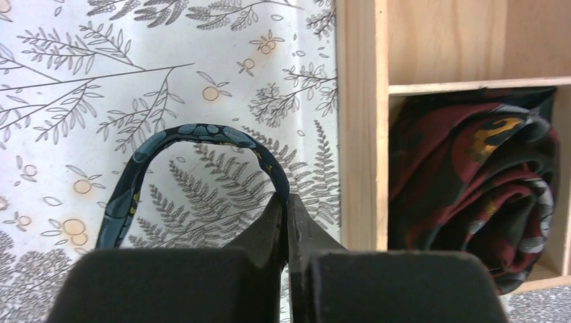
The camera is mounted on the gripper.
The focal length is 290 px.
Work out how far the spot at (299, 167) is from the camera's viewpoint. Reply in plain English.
The distance between the lens and the spot at (299, 167) is 7 inches.

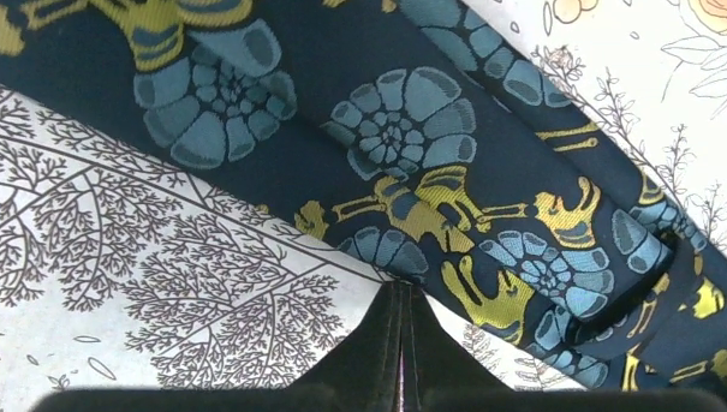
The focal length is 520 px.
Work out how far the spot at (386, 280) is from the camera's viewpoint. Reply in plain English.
The distance between the lens and the spot at (386, 280) is 6 inches.

